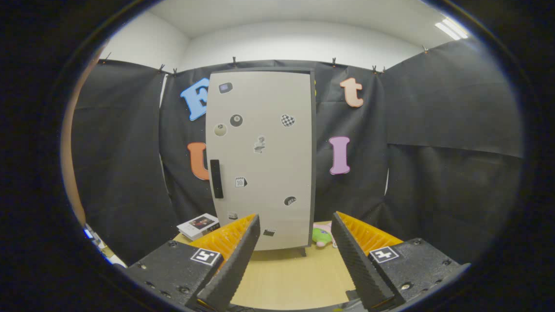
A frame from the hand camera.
<question>Depth reading at the small white box @ (198, 226)? (Unit: centimeters)</question>
<answer>74.9 cm</answer>
<question>Between the small white box @ (198, 226) and point (348, 77), how far is it? (Unit: centimeters)</question>
<answer>158.7 cm</answer>
<question>please estimate depth for point (327, 257)
(Unit: centimeters)</question>
<answer>62.1 cm</answer>
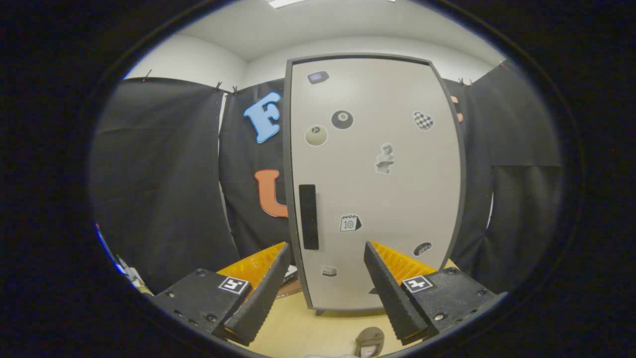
<question>Depth reading at point (345, 164)? (Unit: centimeters)</question>
<answer>30.8 cm</answer>
<question>Between the shoe cabinet @ (377, 184) and point (322, 163), how far is it? (Unit: centimeters)</question>
<answer>11.7 cm</answer>
<question>please estimate depth for the shoe cabinet @ (377, 184)
(Unit: centimeters)</question>
<answer>30.1 cm</answer>
